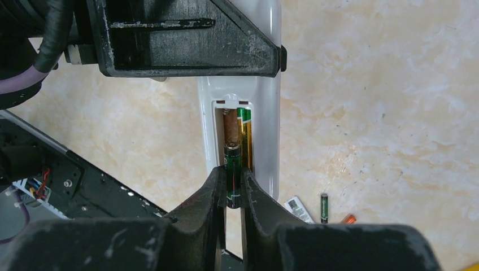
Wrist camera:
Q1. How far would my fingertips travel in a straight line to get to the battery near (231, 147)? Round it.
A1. 2 cm.

